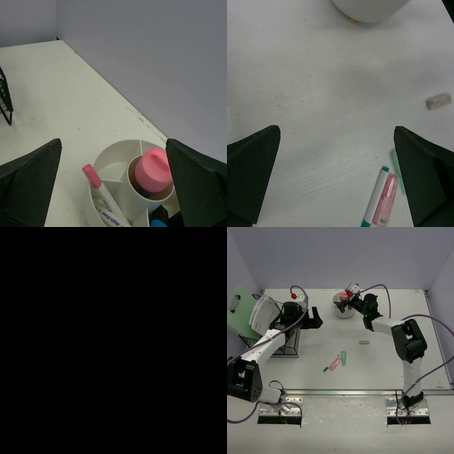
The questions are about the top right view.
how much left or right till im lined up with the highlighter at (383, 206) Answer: 7.1 centimetres right
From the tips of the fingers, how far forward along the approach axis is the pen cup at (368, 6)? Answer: 20.6 centimetres
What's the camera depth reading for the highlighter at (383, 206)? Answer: 32.6 centimetres
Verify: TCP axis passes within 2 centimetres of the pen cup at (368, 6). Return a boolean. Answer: false
